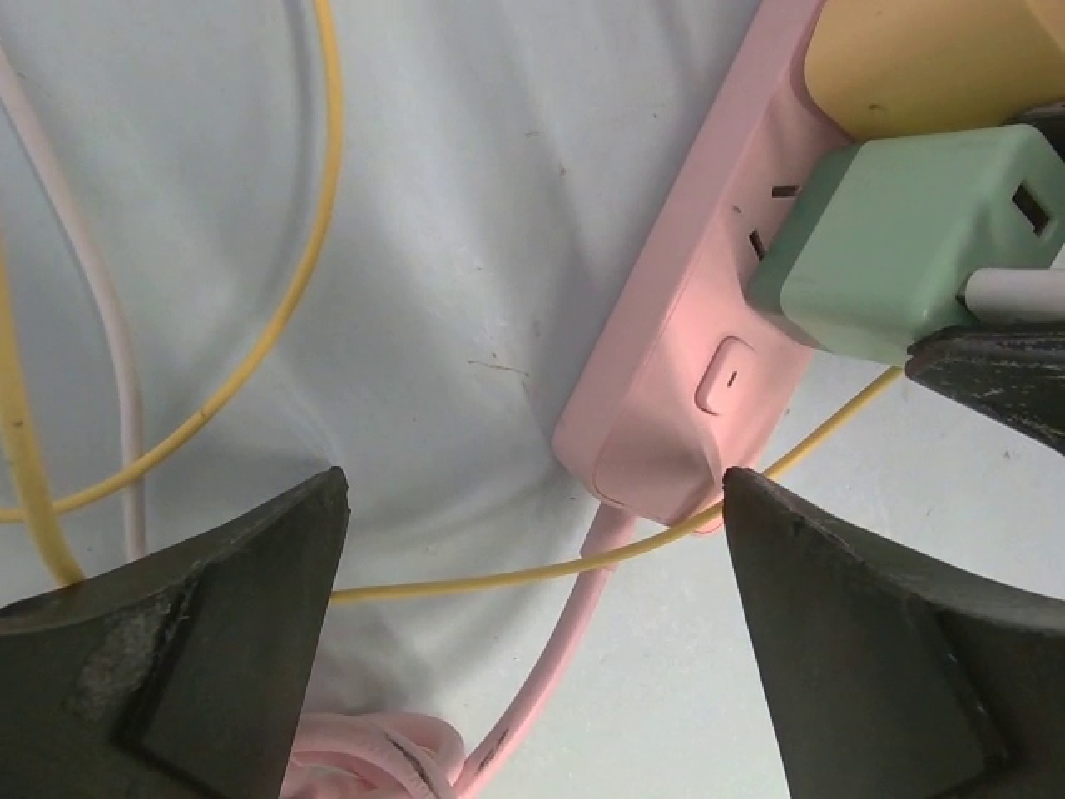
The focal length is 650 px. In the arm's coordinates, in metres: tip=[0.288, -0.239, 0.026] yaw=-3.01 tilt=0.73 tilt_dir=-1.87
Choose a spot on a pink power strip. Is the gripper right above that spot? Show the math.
Pink power strip: at (689, 378)
Where the gripper would land: (501, 449)
Error right in the image ≈ 0.037 m
Error up in the image ≈ 0.020 m
Image right, in the arm's axes = (cos(yaw), sin(yaw)) = (cos(-3.01), sin(-3.01)) = (-0.991, -0.131)
Image up, in the arm's axes = (-sin(yaw), cos(yaw)) = (0.131, -0.991)
Move = error right * image right + error up * image up = 0.037 * (-0.991, -0.131) + 0.020 * (0.131, -0.991) = (-0.034, -0.025) m
Target = tip + move = (0.288, -0.239) + (-0.034, -0.025) = (0.254, -0.264) m
Length of the move = sqrt((-0.034)^2 + (-0.025)^2) = 0.042 m
Lined up (within 0.02 m)? 0.042 >= 0.02, so no
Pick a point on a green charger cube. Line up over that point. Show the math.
Green charger cube: at (892, 223)
Where the gripper would land: (501, 449)
Error right in the image ≈ 0.058 m
Error up in the image ≈ 0.054 m
Image right, in the arm's axes = (cos(yaw), sin(yaw)) = (cos(-3.01), sin(-3.01)) = (-0.991, -0.131)
Image up, in the arm's axes = (-sin(yaw), cos(yaw)) = (0.131, -0.991)
Move = error right * image right + error up * image up = 0.058 * (-0.991, -0.131) + 0.054 * (0.131, -0.991) = (-0.050, -0.061) m
Target = tip + move = (0.288, -0.239) + (-0.050, -0.061) = (0.238, -0.300) m
Length of the move = sqrt((-0.050)^2 + (-0.061)^2) = 0.079 m
Lined up already (within 0.02 m)? 0.079 >= 0.02, so no
